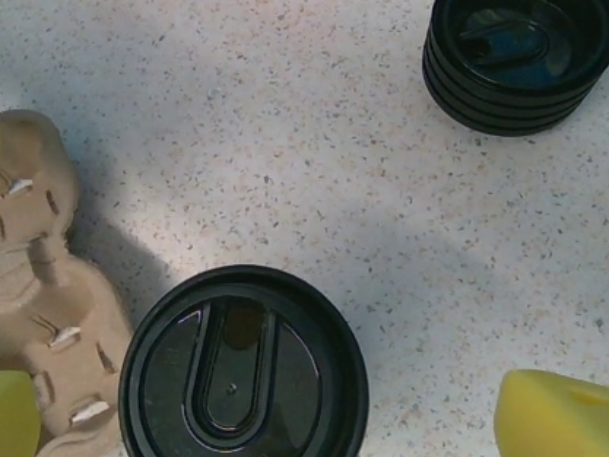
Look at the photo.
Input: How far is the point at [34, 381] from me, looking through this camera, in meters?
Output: 0.323
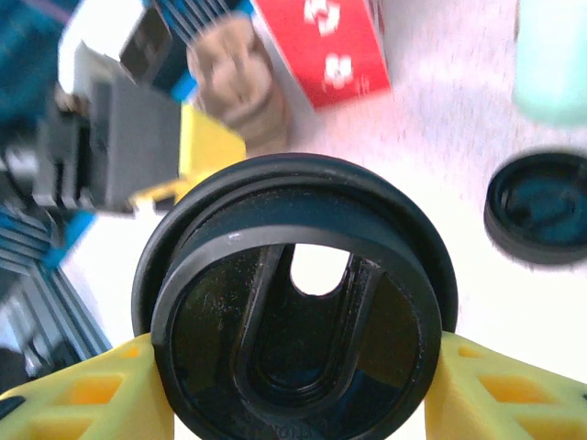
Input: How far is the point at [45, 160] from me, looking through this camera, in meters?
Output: 0.176
